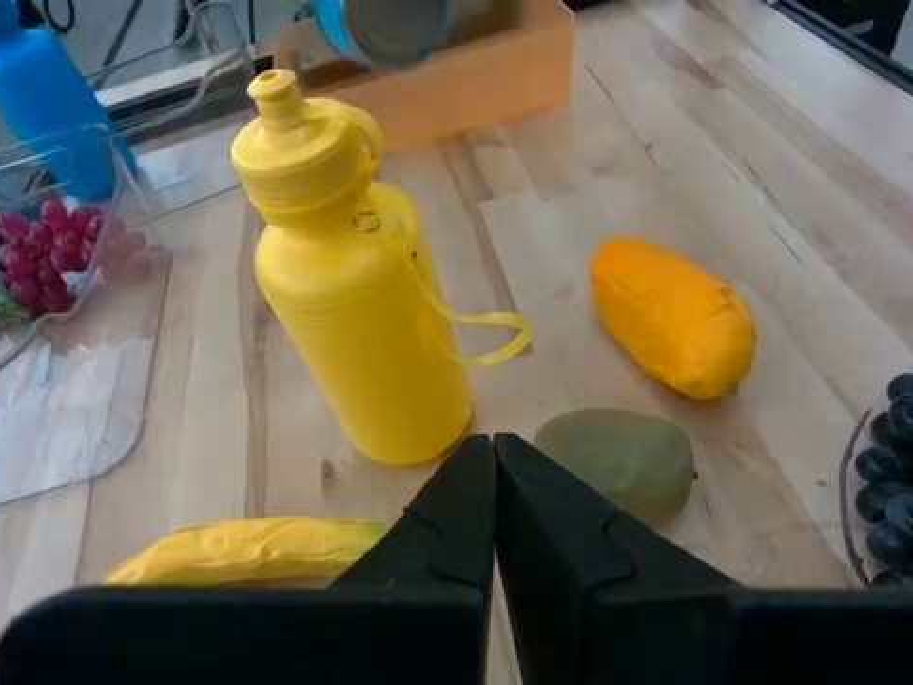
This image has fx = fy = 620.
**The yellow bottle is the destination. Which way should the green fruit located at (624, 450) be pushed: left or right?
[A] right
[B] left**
[B]

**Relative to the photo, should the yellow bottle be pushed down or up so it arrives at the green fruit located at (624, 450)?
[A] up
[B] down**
[B]

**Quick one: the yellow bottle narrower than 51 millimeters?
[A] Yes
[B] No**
[B]

